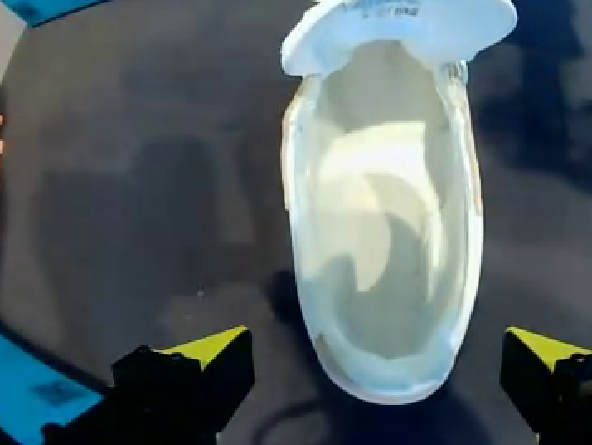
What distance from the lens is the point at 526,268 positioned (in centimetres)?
20.9

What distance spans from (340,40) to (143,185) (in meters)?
0.225

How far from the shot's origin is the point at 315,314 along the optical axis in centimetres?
13.7

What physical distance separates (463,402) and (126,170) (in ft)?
1.058

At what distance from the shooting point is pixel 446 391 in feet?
0.695

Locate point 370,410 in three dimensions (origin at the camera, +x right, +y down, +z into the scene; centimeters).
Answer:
(4.6, 13.5, 22.1)

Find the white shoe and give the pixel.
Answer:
(385, 244)

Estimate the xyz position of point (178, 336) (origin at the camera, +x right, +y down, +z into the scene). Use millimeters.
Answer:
(-95, 87, 254)

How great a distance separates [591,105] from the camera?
206 millimetres

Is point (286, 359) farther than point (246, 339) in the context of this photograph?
Yes

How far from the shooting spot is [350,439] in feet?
0.727

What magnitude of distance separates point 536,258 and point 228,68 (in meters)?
0.284

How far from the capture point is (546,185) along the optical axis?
211mm

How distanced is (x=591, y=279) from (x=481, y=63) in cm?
19.6

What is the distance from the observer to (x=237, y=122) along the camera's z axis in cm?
26.2

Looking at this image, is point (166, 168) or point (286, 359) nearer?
point (286, 359)

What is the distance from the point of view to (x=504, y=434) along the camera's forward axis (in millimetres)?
198

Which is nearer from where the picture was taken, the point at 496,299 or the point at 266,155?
the point at 496,299
